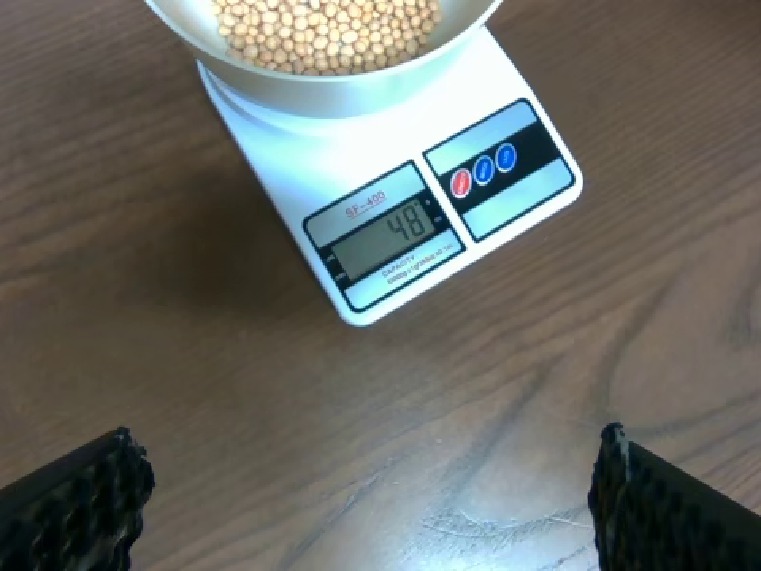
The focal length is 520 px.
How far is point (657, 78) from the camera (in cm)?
31.5
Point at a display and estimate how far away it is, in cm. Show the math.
Pixel: (405, 227)
Edge pixels: (342, 264), (426, 214)
Span in pixels = sqrt((426 - 342)^2 + (264 - 214)^2) = 98 px
Actual span ≈ 5.2 cm
Depth = focal length * actual span / span in pixels = 520 * 5.2 / 98 = 27.6 cm
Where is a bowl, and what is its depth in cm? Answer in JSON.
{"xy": [313, 95], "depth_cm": 20.6}
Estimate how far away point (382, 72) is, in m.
0.191
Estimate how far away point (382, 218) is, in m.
0.268
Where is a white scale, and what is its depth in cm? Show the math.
Pixel: (408, 184)
Edge pixels: (273, 202), (510, 60)
Span in pixels = sqrt((510 - 273)^2 + (202 - 60)^2) = 276 px
Actual span ≈ 15.2 cm
Depth = focal length * actual span / span in pixels = 520 * 15.2 / 276 = 28.6 cm
